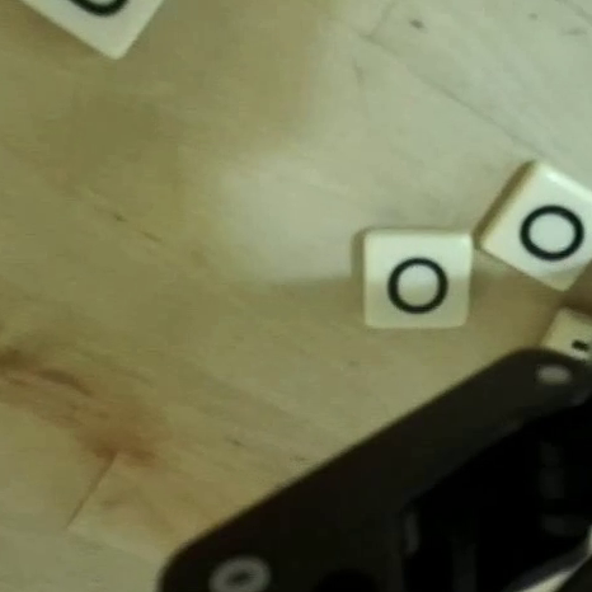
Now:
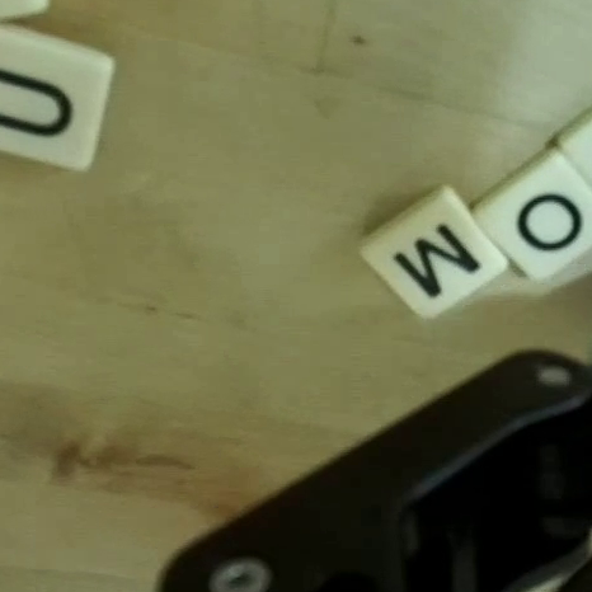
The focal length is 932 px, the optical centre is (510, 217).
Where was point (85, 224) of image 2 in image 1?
[89, 113]
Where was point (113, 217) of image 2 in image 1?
[119, 116]
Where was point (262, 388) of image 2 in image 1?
[195, 331]
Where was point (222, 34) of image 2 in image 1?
out of view
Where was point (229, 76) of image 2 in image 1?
[286, 17]
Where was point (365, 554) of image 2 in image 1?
on the gripper
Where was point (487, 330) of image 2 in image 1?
[431, 337]
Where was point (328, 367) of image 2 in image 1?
[268, 330]
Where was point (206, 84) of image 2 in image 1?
[262, 17]
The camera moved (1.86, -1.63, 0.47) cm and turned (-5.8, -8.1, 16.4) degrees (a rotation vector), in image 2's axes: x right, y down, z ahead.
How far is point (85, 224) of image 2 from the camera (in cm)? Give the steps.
Match in image 1: (89, 113)
Lens distortion: small
Without the rotation = (89, 113) rotated by (5.8, 8.1, -16.4) degrees = (210, 126)
Shift in x = 210 − 85 = 125 px
Pixels from centre = 210 − 510 = -300 px
Depth = (focal length × move right − pixels from centre × move ahead) ÷ shift = (932 × 1.86 − (-300) × 0.47) ÷ 125 = (1733.52 − (-141)) ÷ 125 = 1874.52 ÷ 125 = 15.0 cm
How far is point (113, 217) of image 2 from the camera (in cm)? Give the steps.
Match in image 1: (119, 116)
Lens distortion: small
Without the rotation = (119, 116) rotated by (5.8, 8.1, -16.4) degrees = (237, 120)
Shift in x = 237 − 113 = 124 px
Pixels from centre = 237 − 510 = -273 px
Depth = (focal length × move right − pixels from centre × move ahead) ÷ shift = (932 × 1.86 − (-273) × 0.47) ÷ 124 = (1733.52 − (-128.31)) ÷ 124 = 1861.83 ÷ 124 = 15.0 cm
